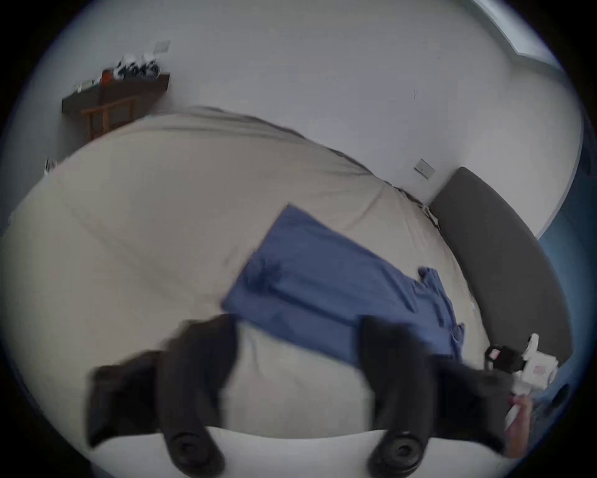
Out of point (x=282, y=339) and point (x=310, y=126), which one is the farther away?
point (x=310, y=126)
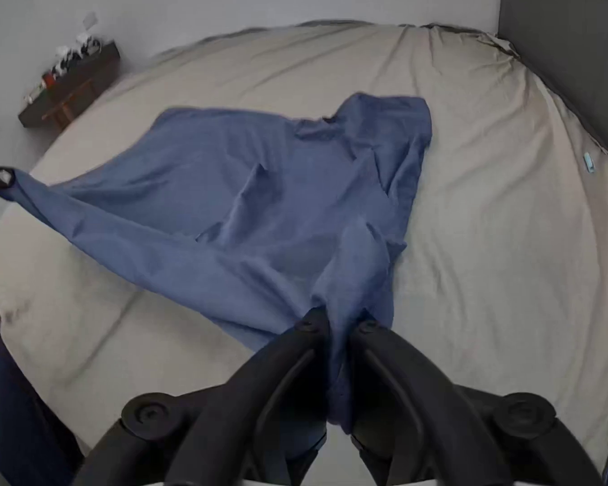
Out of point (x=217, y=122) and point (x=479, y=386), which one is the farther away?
point (x=217, y=122)
